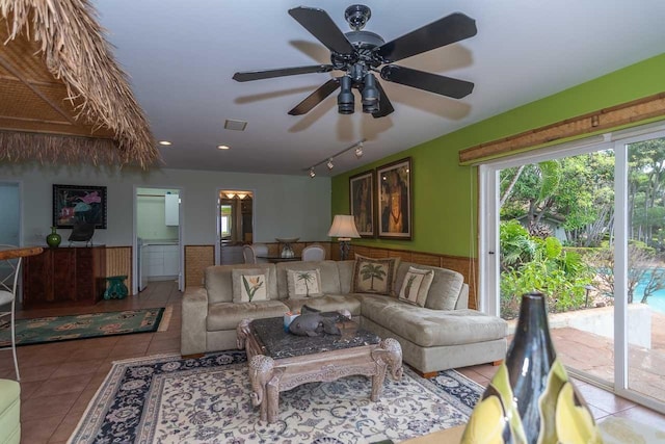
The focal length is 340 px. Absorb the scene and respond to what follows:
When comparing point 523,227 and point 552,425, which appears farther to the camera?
point 523,227

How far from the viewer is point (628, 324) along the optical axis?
8.41ft

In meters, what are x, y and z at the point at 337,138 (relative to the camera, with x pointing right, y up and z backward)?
(0.06, 1.07, -4.39)

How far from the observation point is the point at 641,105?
2287 mm

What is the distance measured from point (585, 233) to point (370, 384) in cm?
231

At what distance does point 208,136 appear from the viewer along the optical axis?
166 inches

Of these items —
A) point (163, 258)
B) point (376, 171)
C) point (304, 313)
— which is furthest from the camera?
point (163, 258)

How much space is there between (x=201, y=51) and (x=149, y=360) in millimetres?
2728

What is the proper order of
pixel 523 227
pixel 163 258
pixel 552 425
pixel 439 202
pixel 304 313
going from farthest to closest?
1. pixel 163 258
2. pixel 439 202
3. pixel 523 227
4. pixel 304 313
5. pixel 552 425

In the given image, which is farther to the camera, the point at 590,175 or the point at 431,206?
the point at 431,206

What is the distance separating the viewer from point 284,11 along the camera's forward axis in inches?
69.0

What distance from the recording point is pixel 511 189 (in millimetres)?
3639

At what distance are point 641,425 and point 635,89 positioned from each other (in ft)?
7.23

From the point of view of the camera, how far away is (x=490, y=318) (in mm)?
3074

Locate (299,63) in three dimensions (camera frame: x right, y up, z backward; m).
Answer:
(-0.23, 1.09, -2.34)

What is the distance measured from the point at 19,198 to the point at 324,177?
18.0 feet

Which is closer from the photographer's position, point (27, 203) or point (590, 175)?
point (590, 175)

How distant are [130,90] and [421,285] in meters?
3.13

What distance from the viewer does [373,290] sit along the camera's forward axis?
4.11 metres

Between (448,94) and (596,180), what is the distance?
194 centimetres

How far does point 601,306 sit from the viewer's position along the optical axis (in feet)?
9.85

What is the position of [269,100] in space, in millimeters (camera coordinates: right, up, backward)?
(-556, 1076, -3010)

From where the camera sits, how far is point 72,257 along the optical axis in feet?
18.0
